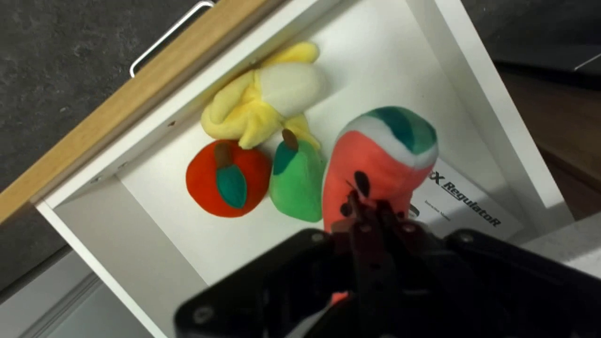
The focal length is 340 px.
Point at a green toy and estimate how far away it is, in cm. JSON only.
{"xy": [295, 187], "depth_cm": 32.2}
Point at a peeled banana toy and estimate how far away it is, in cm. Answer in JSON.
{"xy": [291, 89], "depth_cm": 29.0}
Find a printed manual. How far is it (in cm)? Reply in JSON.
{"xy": [463, 202], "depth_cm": 35.6}
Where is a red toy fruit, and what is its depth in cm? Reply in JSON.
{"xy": [253, 180], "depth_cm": 33.2}
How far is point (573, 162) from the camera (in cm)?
29.7
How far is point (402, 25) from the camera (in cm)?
30.8
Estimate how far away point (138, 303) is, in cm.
37.3
